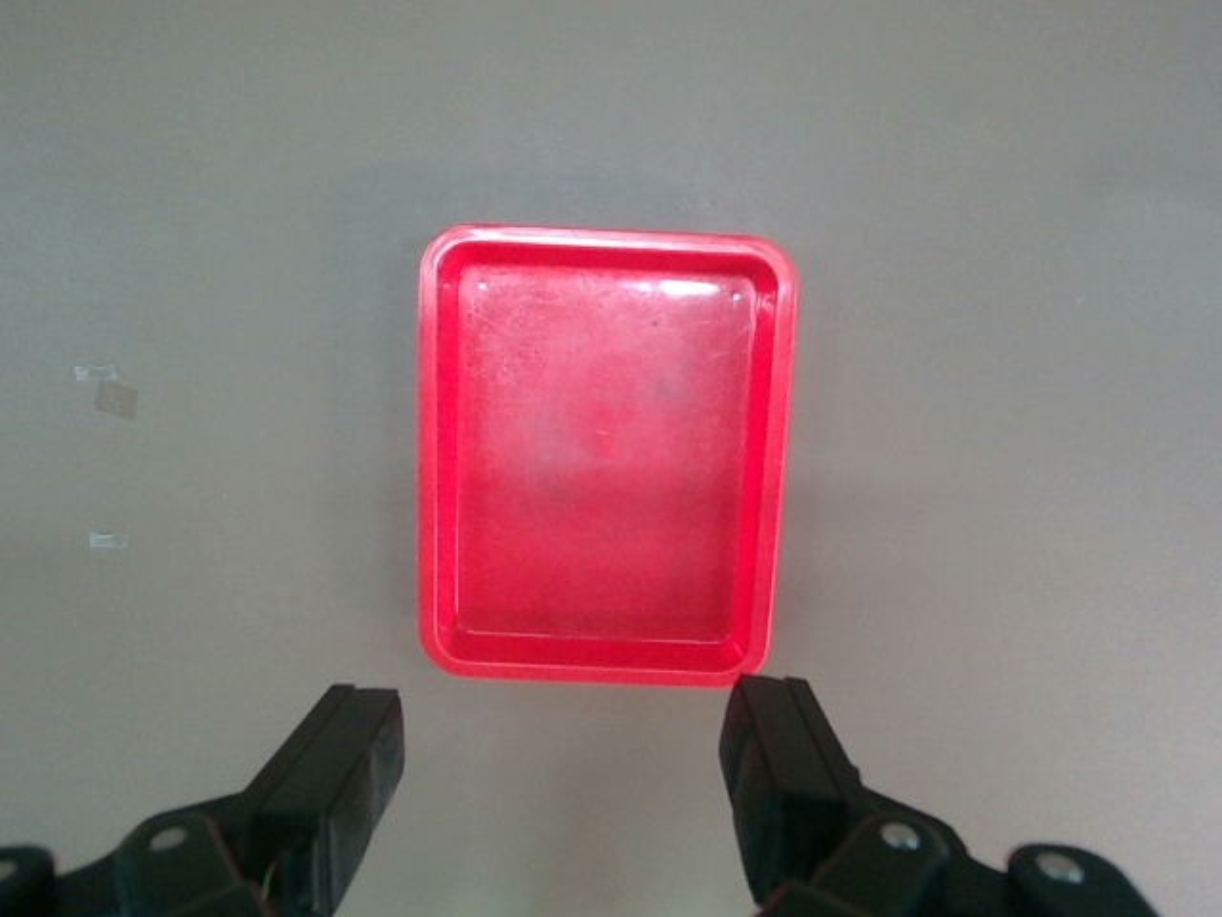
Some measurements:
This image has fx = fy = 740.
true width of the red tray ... 26.3 cm
